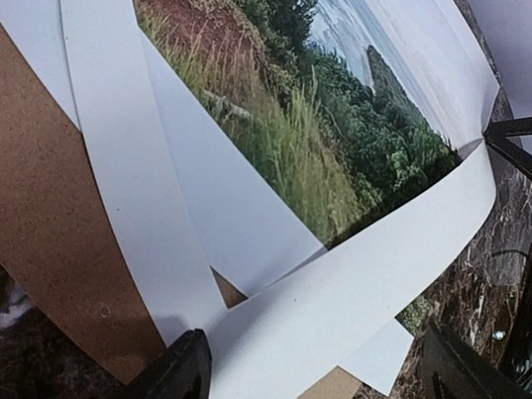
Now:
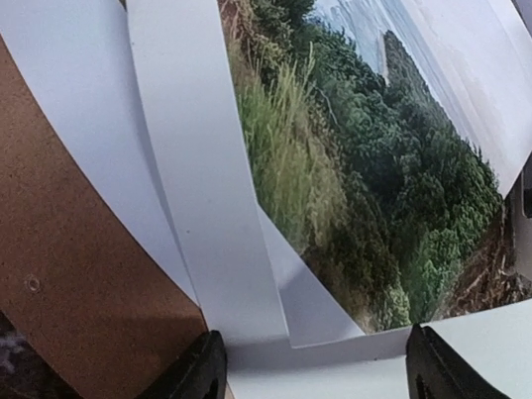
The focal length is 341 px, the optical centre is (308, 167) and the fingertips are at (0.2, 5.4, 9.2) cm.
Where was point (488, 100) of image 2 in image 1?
[450, 96]
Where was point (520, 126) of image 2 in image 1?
[475, 115]
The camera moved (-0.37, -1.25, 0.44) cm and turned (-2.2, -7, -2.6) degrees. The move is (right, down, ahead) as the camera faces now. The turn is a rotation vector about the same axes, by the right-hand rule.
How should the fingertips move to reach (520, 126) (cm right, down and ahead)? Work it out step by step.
Same point in image 1: (475, 115)
Lens distortion: too large to triangulate
Depth by eye ≈ 23.2 cm
Right of the camera ≈ 16.8 cm
Down from the camera ≈ -3.3 cm
From the fingertips = (right, down, depth) - fingertips = (16.8, -3.3, 23.2) - (0.2, 5.4, 9.2) = (16.6, -8.7, 14.0) cm
If I closed now, would that point be between the fingertips? no
